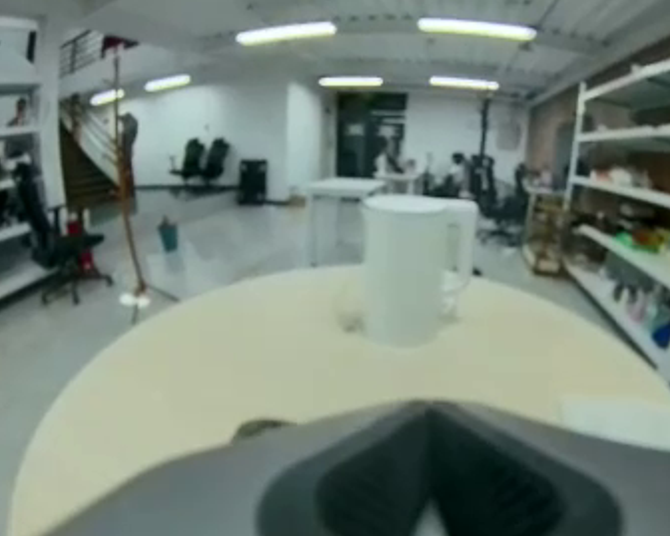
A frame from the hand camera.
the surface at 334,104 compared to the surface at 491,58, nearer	surface at 491,58
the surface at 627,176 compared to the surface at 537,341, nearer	surface at 537,341
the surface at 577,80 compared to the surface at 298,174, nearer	surface at 577,80
